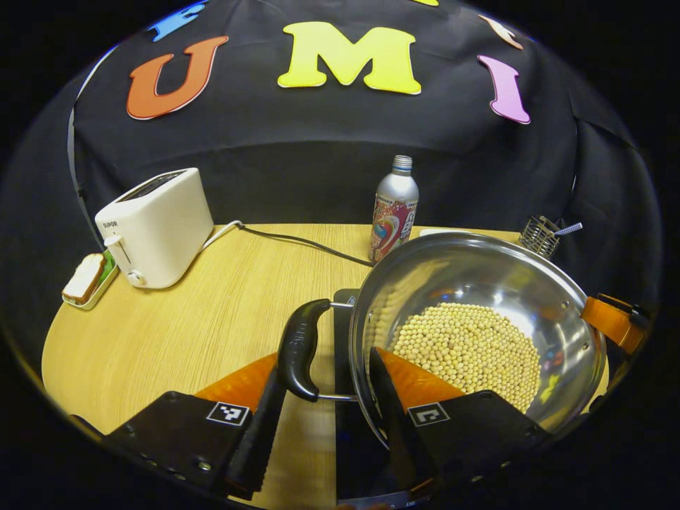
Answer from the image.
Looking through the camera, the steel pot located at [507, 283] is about 21.8cm away.
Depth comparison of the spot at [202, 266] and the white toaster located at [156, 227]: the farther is the spot at [202, 266].
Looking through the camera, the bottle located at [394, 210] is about 28.4cm away.
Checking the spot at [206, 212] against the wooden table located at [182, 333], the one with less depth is the wooden table located at [182, 333].
